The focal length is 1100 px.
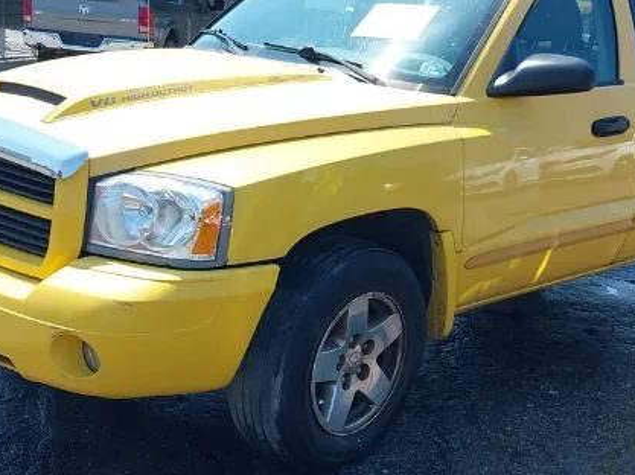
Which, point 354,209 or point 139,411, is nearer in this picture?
point 354,209

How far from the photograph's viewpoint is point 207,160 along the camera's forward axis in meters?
3.51

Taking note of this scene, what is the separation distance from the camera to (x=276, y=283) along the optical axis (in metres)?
3.61

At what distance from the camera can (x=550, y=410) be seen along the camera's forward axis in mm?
4813

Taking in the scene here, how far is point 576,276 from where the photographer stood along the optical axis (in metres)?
5.09

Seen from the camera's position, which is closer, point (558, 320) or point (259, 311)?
point (259, 311)

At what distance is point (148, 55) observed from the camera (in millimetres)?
4647

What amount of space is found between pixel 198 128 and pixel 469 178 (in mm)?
1138

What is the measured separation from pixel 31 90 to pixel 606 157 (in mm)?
2475

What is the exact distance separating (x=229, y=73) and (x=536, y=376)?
84.2 inches

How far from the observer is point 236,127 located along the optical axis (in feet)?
11.9

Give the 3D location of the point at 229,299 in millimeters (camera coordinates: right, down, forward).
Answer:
(-272, 191, 3401)

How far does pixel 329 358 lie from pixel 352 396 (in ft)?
0.73

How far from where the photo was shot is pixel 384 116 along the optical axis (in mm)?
3985

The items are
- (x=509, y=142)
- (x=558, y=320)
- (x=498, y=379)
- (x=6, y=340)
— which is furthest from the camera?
(x=558, y=320)

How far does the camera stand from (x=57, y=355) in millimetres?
3397

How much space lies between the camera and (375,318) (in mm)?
4020

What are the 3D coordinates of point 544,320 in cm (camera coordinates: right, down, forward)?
(128, 47, 616)

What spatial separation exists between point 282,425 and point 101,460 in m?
0.76

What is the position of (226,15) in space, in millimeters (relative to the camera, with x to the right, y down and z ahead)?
(-443, -1075, 5360)

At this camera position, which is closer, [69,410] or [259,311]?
[259,311]

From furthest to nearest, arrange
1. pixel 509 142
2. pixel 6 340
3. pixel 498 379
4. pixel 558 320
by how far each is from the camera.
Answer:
pixel 558 320, pixel 498 379, pixel 509 142, pixel 6 340

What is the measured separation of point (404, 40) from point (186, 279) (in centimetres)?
168
